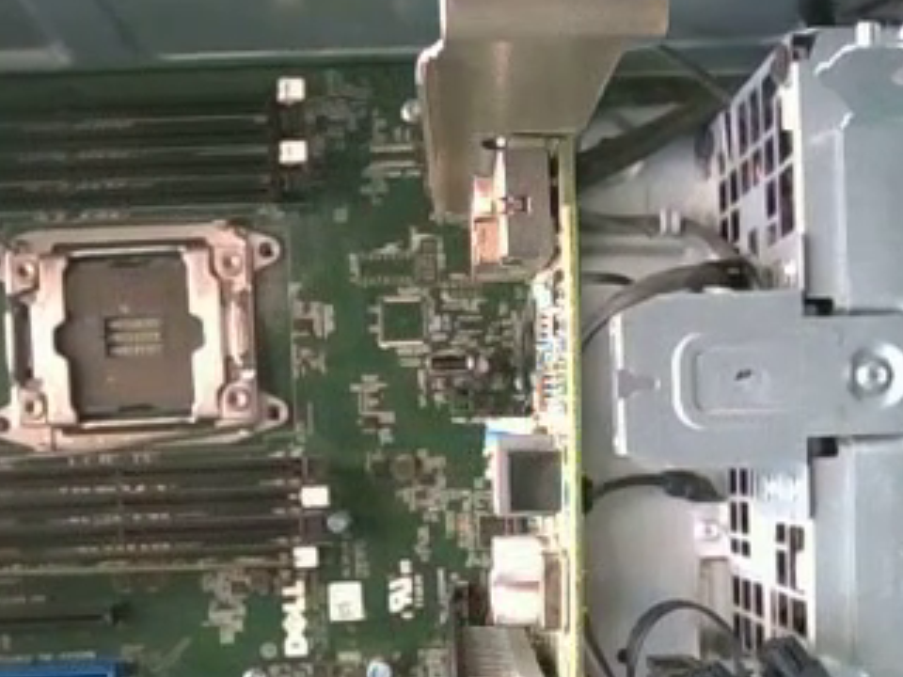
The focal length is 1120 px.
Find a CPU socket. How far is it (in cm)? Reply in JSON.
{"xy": [134, 320], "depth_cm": 37.8}
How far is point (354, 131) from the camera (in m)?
0.381
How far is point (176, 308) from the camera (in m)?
0.378
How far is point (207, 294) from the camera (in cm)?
37.7
